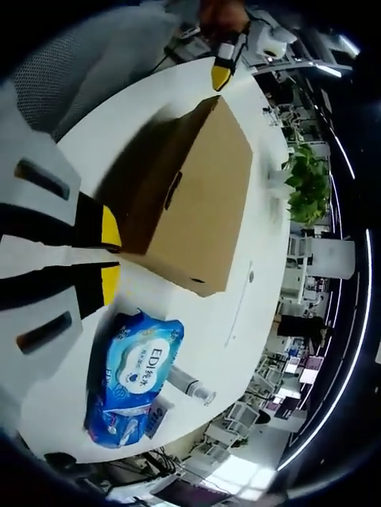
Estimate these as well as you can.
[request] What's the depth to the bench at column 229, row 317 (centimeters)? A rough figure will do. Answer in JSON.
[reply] {"value_cm": 45}
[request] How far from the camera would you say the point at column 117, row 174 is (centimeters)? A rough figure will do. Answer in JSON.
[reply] {"value_cm": 19}
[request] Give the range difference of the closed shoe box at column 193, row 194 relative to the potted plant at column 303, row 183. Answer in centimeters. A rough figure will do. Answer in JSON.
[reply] {"value_cm": -36}
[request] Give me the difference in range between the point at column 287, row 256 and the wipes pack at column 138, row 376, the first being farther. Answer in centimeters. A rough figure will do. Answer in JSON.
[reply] {"value_cm": 279}
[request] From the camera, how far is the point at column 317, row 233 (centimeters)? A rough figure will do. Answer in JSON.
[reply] {"value_cm": 454}
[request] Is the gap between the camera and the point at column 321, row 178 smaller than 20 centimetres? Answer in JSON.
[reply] {"value": false}
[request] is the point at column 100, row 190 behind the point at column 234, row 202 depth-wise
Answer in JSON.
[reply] {"value": false}
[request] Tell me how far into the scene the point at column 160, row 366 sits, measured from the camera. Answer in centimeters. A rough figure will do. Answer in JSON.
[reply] {"value_cm": 22}
